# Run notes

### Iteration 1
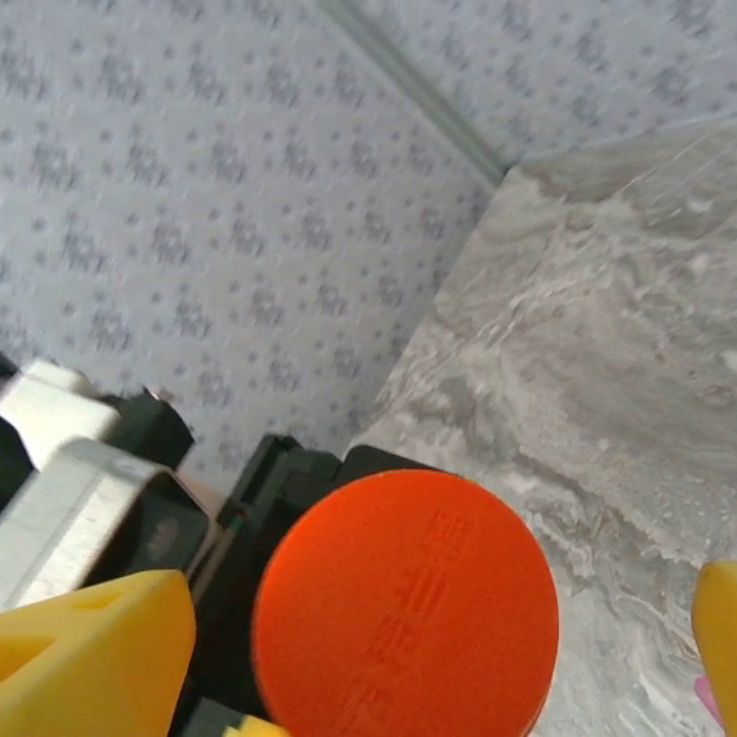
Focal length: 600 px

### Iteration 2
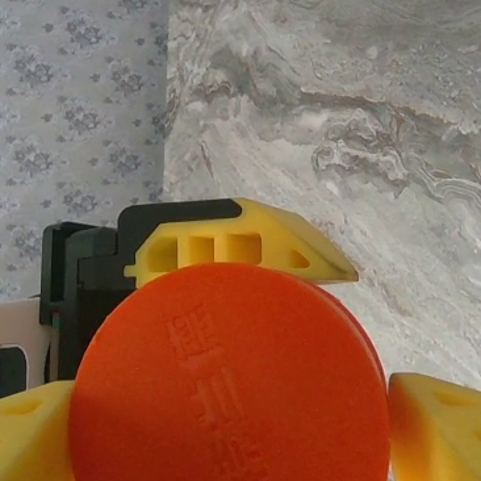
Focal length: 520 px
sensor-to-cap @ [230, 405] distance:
3.1 inches

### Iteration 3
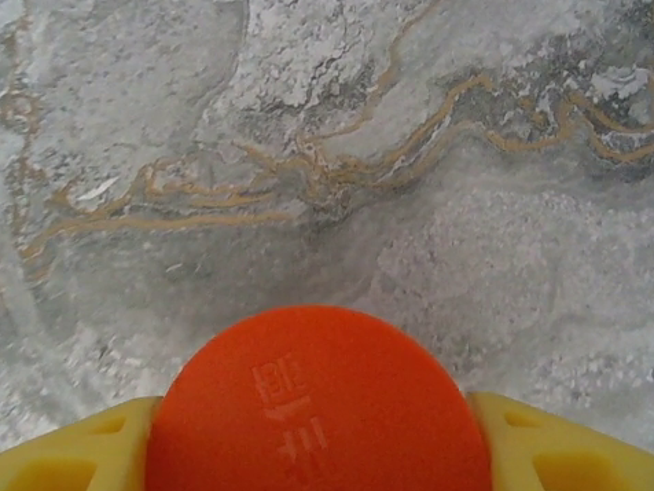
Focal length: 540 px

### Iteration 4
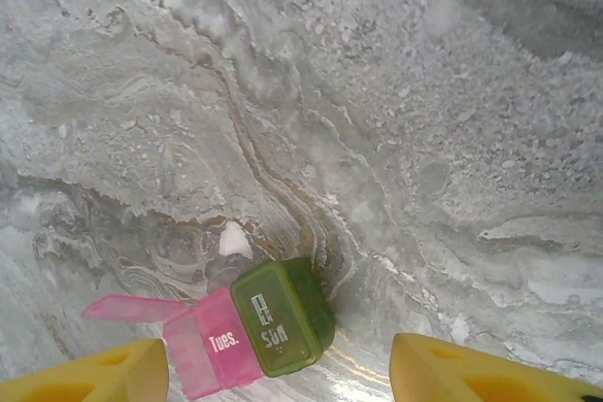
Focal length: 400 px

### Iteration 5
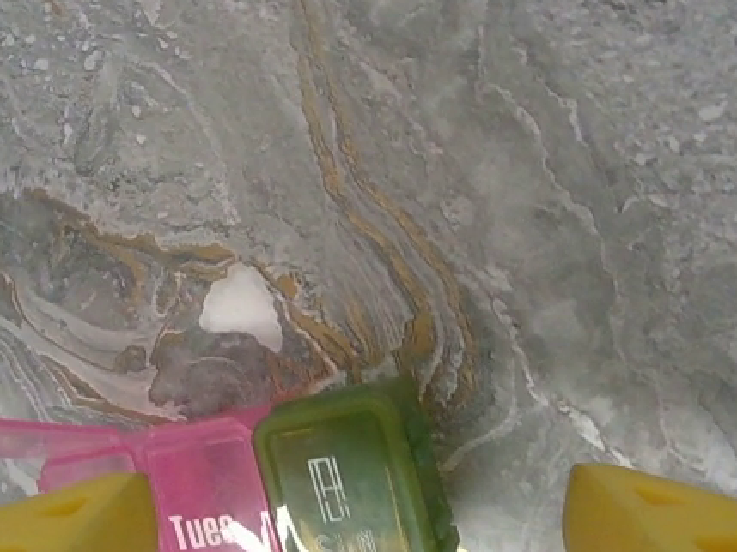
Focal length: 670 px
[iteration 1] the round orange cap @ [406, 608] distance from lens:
3.7 inches
